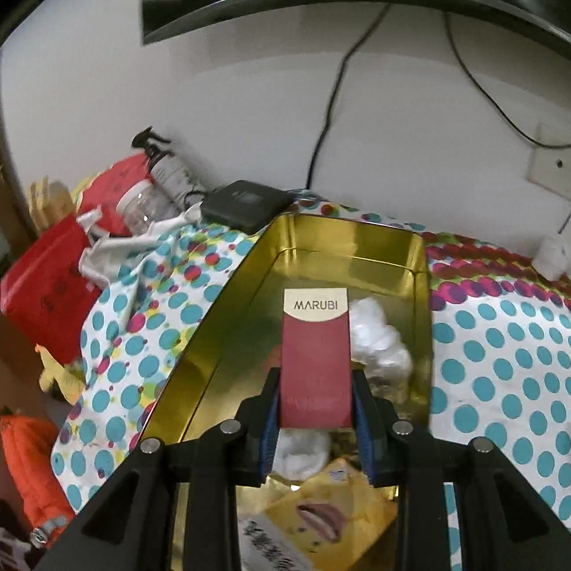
**Which is at a greater distance from the camera, the open gold tin or the yellow box at (329, 514)?**
The open gold tin.

**Tell me if the dark red MARUBI box at (316, 355) would slide into a 4.6 cm opening without touching the sides. Yes or no?**
Yes.

**The dark red MARUBI box at (316, 355) is how far from the camera?**
~10.9 cm.

**What distance is there between the open gold tin at (355, 237) and the dark red MARUBI box at (316, 355)?**
~19.7 cm.

